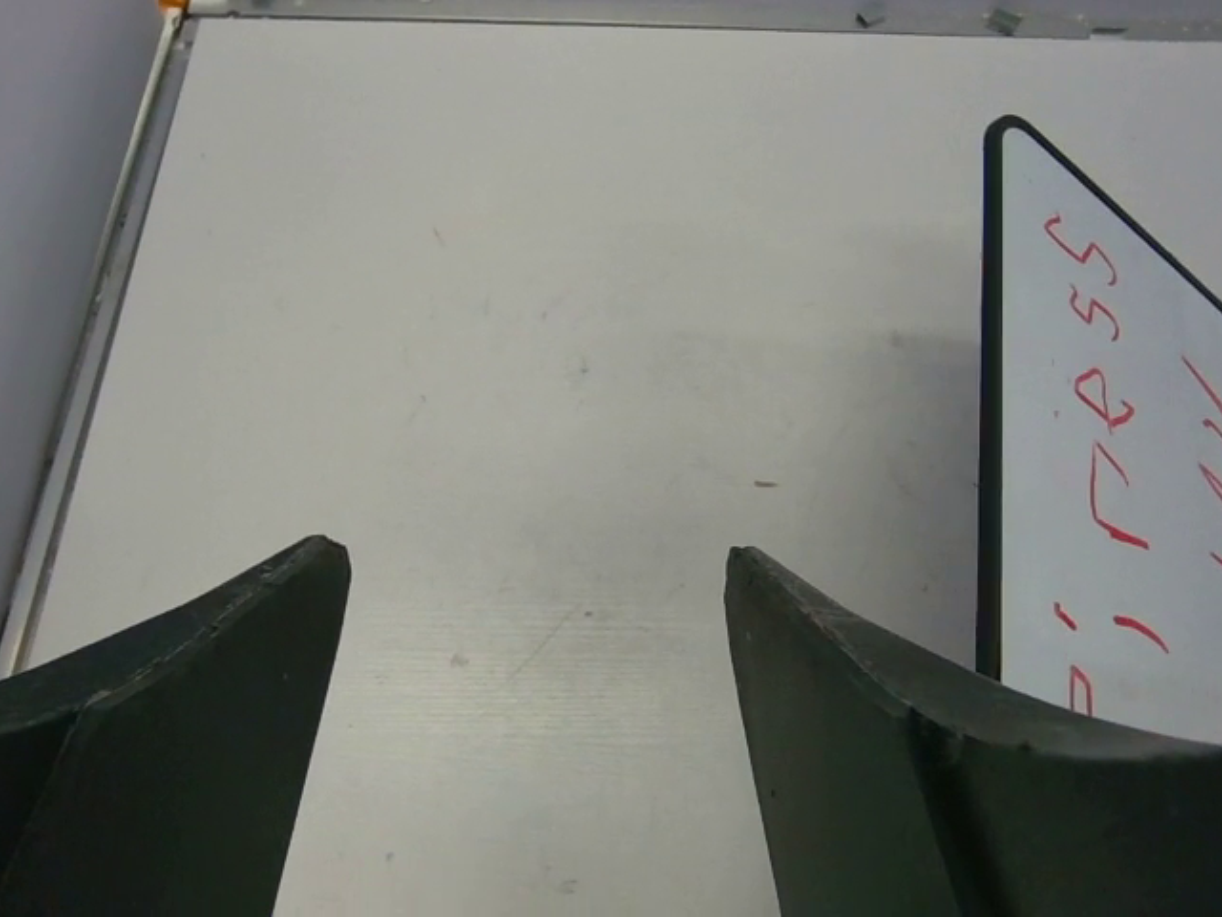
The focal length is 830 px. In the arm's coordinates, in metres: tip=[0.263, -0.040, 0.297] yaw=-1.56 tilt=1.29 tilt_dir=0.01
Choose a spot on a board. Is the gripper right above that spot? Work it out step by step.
Board: pixel (1167, 577)
Where the gripper would land: (544, 730)
Gap right in the image ≈ 0.240 m
Gap up in the image ≈ 0.045 m
Image right, in the arm's axes = (cos(yaw), sin(yaw)) = (cos(-1.56), sin(-1.56)) = (0.011, -1.000)
Image up, in the arm's axes = (-sin(yaw), cos(yaw)) = (1.000, 0.011)
Move = gap right × image right + gap up × image up = 0.240 × (0.011, -1.000) + 0.045 × (1.000, 0.011) = (0.048, -0.240) m
Target = tip + move = (0.263, -0.040) + (0.048, -0.240) = (0.311, -0.280) m
Distance to move = √(0.048² + (-0.240)²) = 0.245 m
Lined up (within 0.02 m)? 0.245 ≥ 0.02, so no
